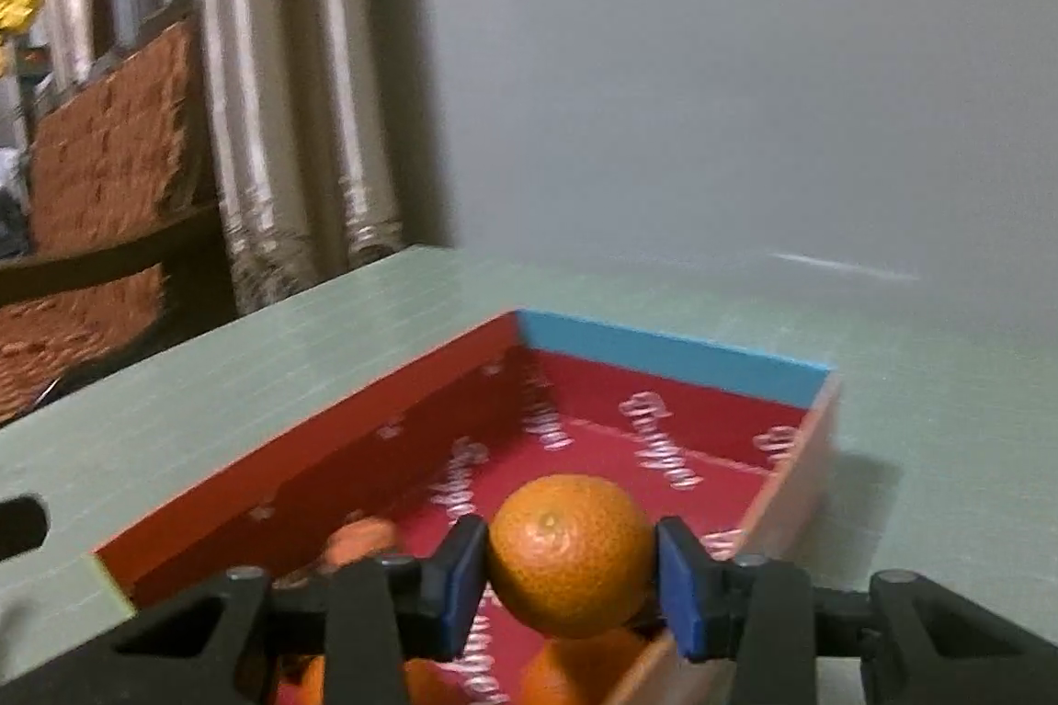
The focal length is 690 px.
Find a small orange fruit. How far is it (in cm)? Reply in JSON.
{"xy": [570, 555], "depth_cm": 11.8}
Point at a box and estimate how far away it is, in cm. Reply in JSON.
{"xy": [718, 439], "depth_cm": 30.3}
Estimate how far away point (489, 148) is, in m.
0.672
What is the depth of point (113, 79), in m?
1.001
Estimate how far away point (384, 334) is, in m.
0.484
